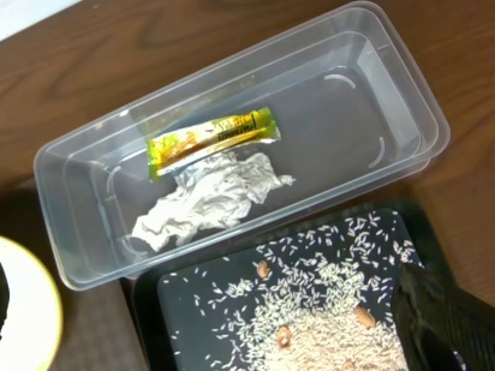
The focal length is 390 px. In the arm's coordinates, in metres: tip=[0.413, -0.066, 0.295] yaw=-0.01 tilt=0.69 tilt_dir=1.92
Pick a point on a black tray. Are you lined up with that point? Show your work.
Black tray: pixel (148, 309)
Going straight down, the gripper lands at: (281, 252)
Error right in the picture ≈ -0.135 m
Error up in the picture ≈ -0.059 m
Picture right, in the arm's axes = (cos(yaw), sin(yaw)) = (cos(-0.01), sin(-0.01)) = (1.000, -0.010)
Picture up, in the arm's axes = (-sin(yaw), cos(yaw)) = (0.010, 1.000)
Move = error right * picture right + error up * picture up = -0.135 * (1.000, -0.010) + (-0.059) * (0.010, 1.000) = (-0.136, -0.058) m
New position = tip + move = (0.413, -0.066) + (-0.136, -0.058) = (0.277, -0.124) m
Distance to move = sqrt((-0.136)^2 + (-0.058)^2) = 0.148 m
Lined up (within 0.02 m)? 0.148 >= 0.02, so no
